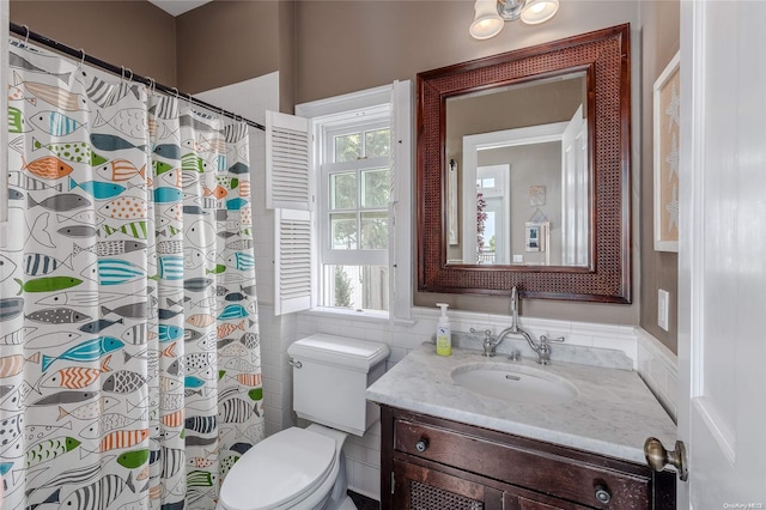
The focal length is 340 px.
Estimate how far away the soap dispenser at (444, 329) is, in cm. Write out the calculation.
Edges: (443, 303), (443, 356)
Actual span ~ 22.6 cm
Span in the image = 356 - 303 = 53 px
Distance from the camera = focal length * actual span / span in the image = 340 * 22.6 / 53 = 145.0 cm
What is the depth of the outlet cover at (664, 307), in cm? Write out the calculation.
Edges: (663, 289), (663, 330)
Actual span ~ 12.3 cm
Span in the image = 330 - 289 = 41 px
Distance from the camera = focal length * actual span / span in the image = 340 * 12.3 / 41 = 102.0 cm
